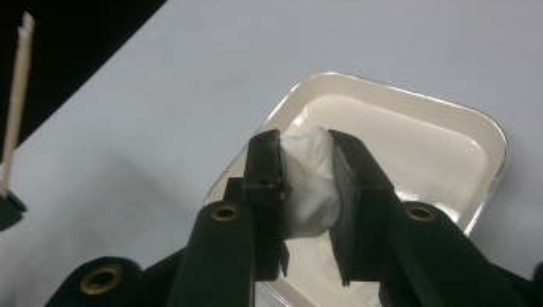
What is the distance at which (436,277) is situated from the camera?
0.055 m

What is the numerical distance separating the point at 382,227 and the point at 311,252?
14.0 cm

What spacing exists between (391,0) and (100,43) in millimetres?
617

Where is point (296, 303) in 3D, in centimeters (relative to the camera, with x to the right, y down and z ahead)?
(1.4, 8.3, 19.3)

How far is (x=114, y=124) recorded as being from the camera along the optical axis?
0.381 meters

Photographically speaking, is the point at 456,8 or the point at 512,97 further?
the point at 456,8

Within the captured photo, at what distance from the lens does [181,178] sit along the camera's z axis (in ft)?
0.964

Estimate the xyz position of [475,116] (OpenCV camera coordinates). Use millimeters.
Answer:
(118, -22, 198)

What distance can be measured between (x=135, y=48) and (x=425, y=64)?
0.375 metres

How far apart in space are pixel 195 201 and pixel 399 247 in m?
0.225

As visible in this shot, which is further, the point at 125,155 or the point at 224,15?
the point at 224,15

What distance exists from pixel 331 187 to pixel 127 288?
0.059 metres

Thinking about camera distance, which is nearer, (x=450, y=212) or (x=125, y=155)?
(x=450, y=212)

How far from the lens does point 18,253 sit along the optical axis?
12.92 inches

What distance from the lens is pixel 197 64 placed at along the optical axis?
1.246 feet

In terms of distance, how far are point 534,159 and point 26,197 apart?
1.496 ft

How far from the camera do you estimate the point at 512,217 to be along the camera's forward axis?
0.589ft

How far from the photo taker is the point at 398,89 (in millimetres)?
228

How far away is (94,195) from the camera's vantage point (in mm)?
329

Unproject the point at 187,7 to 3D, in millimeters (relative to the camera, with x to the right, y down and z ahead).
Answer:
(-117, -204, 469)

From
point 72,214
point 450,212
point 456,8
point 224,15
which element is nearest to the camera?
point 450,212

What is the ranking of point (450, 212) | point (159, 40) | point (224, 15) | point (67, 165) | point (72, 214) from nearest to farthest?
1. point (450, 212)
2. point (72, 214)
3. point (67, 165)
4. point (224, 15)
5. point (159, 40)

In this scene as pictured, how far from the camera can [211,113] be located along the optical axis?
324 mm
